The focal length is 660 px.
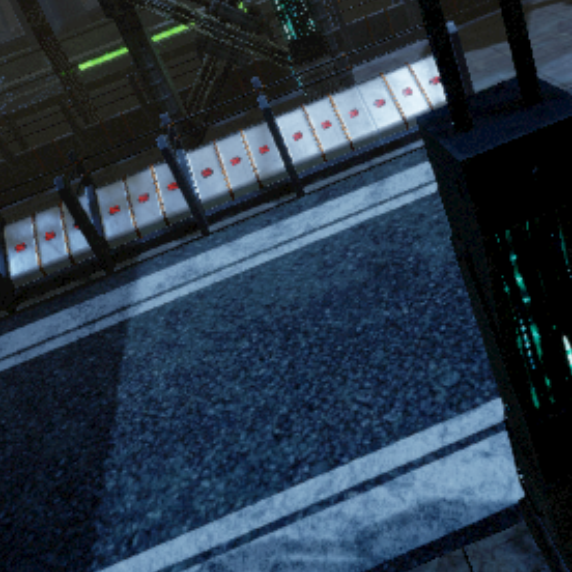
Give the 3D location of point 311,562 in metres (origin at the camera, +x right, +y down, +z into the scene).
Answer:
(0.17, 1.53, 4.22)

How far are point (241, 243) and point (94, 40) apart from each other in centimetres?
644

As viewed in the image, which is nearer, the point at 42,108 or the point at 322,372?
the point at 322,372

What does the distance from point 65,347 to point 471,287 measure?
5412mm

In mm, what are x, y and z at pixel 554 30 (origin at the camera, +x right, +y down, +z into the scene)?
(4015, -3810, 9088)

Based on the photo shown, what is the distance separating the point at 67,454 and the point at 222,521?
1758 millimetres

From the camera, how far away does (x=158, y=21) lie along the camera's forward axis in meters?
11.6

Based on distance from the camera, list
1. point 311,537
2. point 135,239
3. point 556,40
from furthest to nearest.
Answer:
point 556,40
point 135,239
point 311,537

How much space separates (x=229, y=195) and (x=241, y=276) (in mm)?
1477

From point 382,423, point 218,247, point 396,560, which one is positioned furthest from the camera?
point 218,247

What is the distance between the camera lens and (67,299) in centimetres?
799

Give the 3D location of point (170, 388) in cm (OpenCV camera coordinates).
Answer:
(-94, 79, 597)

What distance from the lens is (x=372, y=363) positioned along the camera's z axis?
524 centimetres

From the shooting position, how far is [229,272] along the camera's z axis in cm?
711

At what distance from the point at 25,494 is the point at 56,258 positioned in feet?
10.8

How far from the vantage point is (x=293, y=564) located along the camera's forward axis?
13.9 feet

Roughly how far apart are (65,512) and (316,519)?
1990 millimetres

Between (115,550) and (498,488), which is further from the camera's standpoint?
(115,550)

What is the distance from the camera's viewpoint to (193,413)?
18.4 feet

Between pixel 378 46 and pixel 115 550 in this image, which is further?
pixel 378 46

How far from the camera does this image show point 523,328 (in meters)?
2.89

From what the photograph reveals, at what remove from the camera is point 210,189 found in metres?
8.05

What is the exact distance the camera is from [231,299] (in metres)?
6.69
